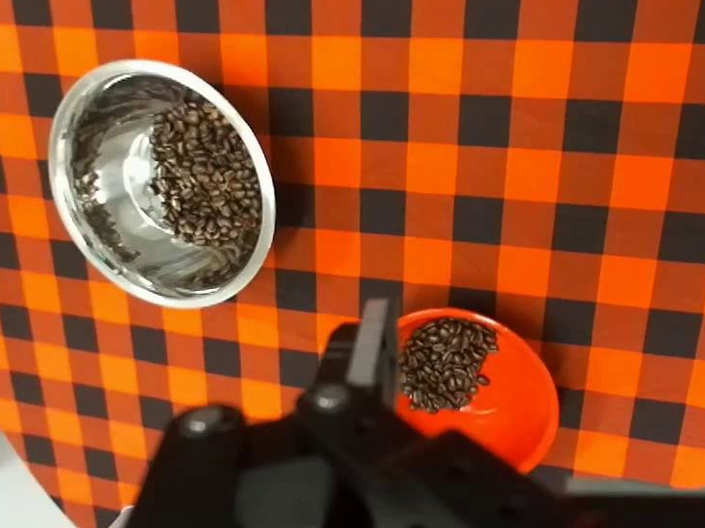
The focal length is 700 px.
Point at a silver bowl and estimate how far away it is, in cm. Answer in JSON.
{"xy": [133, 179], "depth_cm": 61.2}
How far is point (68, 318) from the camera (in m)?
0.716
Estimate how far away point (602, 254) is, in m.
0.552
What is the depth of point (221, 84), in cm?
58.5
